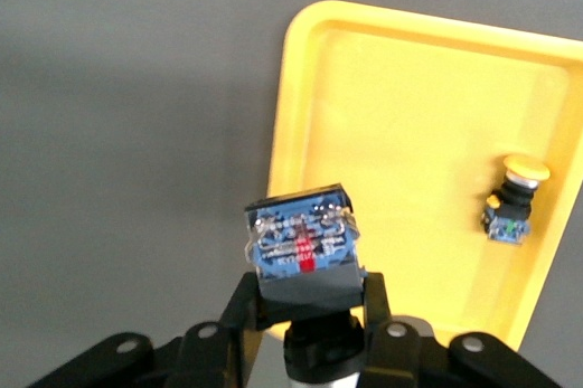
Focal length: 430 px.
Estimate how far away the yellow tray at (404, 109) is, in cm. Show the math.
True span ≈ 26.5 cm
Edges: (273, 151), (573, 202)
Apparent span = √((573 - 273)² + (202 - 151)²) = 304 px
Depth = focal length · true span / apparent span = 430 · 26.5 / 304 = 37.5 cm
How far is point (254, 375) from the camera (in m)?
0.500
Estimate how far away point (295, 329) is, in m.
0.147
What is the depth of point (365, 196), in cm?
41.6
